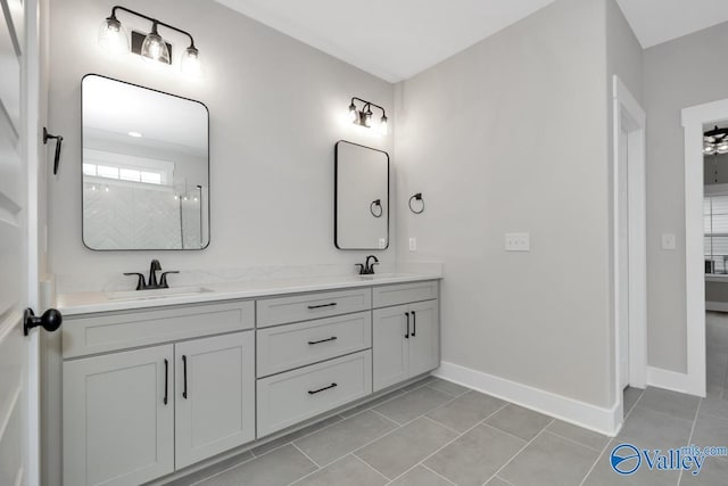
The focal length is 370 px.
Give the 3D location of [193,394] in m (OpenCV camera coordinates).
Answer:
(-0.78, 0.70, 1.68)

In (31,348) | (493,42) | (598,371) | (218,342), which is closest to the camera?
(31,348)

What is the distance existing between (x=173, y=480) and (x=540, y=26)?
334cm

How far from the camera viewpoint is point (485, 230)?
8.91 feet

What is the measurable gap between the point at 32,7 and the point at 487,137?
251 centimetres

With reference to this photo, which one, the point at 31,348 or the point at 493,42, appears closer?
the point at 31,348

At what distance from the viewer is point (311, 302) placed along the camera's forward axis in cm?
213

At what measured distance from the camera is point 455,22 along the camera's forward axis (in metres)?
2.56

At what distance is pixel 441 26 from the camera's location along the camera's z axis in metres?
2.60

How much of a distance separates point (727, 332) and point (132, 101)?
6.43 meters

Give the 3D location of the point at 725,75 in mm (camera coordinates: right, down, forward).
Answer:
(2491, -1153, 2521)

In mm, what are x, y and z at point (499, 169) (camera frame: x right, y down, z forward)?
(978, -532, 2631)

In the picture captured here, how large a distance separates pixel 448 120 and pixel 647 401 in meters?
2.49

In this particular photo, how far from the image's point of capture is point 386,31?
104 inches

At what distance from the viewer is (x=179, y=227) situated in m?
2.14

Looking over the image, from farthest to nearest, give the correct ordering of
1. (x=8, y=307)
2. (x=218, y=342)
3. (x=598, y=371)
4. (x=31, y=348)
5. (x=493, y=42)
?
(x=493, y=42) > (x=598, y=371) > (x=218, y=342) > (x=31, y=348) > (x=8, y=307)

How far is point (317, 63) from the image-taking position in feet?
9.30

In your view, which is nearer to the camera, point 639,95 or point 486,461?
point 486,461

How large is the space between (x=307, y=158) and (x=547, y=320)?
6.63 ft

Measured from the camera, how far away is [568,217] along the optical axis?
2.29 m

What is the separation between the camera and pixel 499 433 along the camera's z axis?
2.12 metres

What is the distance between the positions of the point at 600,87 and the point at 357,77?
181cm

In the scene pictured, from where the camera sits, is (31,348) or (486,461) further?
(486,461)
